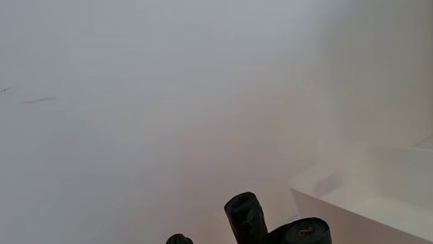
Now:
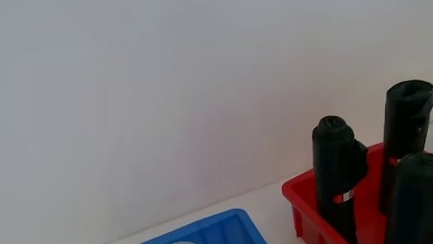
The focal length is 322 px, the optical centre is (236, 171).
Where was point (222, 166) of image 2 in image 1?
out of view
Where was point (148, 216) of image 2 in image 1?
out of view
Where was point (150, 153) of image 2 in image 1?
out of view
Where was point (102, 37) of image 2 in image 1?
out of view
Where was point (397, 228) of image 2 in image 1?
out of view
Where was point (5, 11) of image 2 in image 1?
out of view
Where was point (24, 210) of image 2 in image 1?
out of view
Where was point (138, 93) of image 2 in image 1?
[34, 234]
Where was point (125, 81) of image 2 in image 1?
[21, 226]
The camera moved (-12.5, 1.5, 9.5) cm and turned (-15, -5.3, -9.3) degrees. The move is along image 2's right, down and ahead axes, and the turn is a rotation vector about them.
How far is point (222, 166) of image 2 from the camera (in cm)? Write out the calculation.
Same point in image 1: out of view, so can't triangulate
Depth ≈ 45.6 cm
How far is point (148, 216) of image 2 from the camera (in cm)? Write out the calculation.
Same point in image 1: out of view, so can't triangulate
Depth ≈ 45.0 cm
